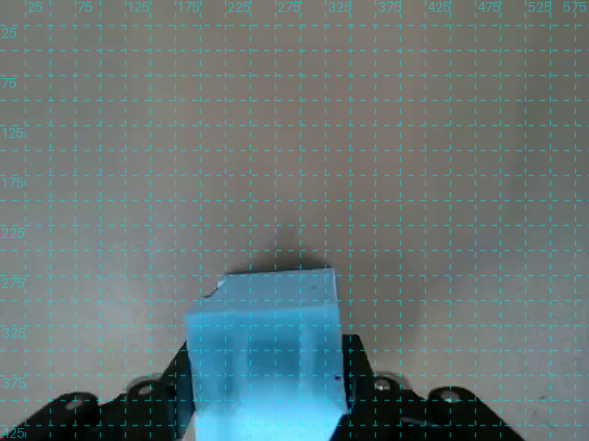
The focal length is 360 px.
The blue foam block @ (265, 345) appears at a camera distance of 127 millimetres.
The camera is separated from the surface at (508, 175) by 177 millimetres.
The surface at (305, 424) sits 128 millimetres from the camera.
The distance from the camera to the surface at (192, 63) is 184 millimetres.
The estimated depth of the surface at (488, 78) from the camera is 175 millimetres.
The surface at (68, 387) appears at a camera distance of 203 millimetres.
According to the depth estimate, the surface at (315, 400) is 127 millimetres from the camera.
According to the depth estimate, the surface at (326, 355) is 127 millimetres from the camera.
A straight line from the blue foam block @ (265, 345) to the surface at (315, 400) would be 27 millimetres long.
